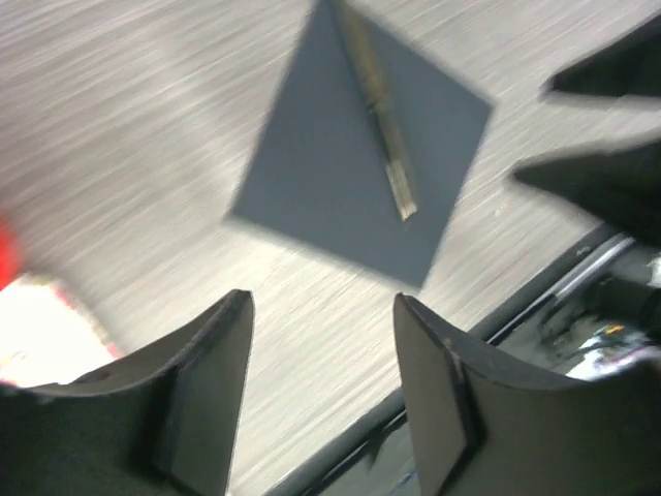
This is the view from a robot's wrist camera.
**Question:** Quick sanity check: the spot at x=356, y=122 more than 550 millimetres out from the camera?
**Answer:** No

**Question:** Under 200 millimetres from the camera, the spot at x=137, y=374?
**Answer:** Yes

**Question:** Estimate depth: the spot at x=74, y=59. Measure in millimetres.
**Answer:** 257 millimetres

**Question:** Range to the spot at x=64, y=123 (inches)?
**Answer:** 10.2 inches

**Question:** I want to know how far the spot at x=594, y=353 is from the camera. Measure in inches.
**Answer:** 20.2 inches

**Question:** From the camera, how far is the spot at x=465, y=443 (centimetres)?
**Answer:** 7.4 centimetres

